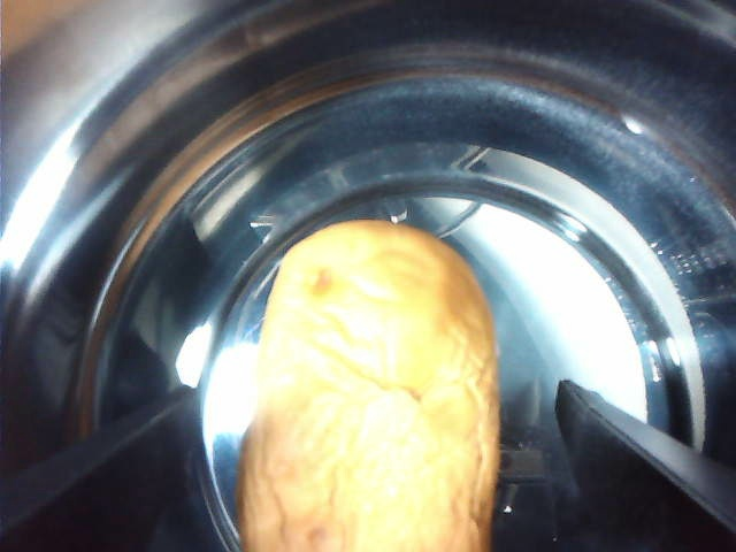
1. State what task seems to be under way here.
The gripper seems to be picking up a potato from a shiny metal bowl or placing it there.
2. Tell me the distance from the viewpoint to the surface at x=273, y=309. Use a full sentence.
The estimated depth of the surface at x=273, y=309 from the camera is 10 centimeters.
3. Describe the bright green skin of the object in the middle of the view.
Its skin isn't green; it is yellow to orange-brown.
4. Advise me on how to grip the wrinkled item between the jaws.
Gently, around its sides.
5. Is the surface at x=127, y=488 less than 4.9 centimeters out from the lens? Reply YES or NO.
NO
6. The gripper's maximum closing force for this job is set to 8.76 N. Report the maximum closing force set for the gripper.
The maximum closing force is set to 8.76 N.
7. Is the surface at x=117, y=280 or is the surface at x=450, y=453 the farther one from the camera? Use a full sentence.
Of the surface at x=117, y=280 and the surface at x=450, y=453, the more distant from the viewpoint is the surface at x=117, y=280.
